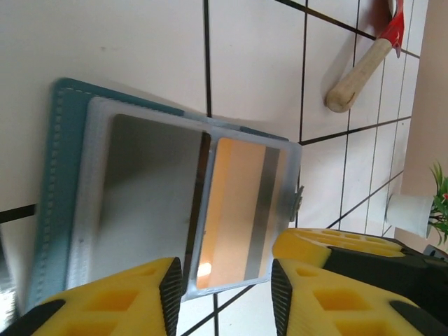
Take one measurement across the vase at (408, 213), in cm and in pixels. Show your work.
True span ≈ 5.9 cm
Opposite edges: (407, 231), (410, 196)
Span in pixels = √((410 − 407)² + (231 − 196)²) = 35 px
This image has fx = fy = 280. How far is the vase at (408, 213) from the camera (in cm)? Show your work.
Depth = focal length × true span / span in pixels = 280 × 5.9 / 35 = 47.2 cm
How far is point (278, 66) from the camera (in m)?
0.189
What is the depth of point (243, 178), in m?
0.162
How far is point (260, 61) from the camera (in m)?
0.175
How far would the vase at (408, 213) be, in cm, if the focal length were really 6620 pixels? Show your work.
Depth = focal length × true span / span in pixels = 6620 × 5.9 / 35 = 1115.9 cm
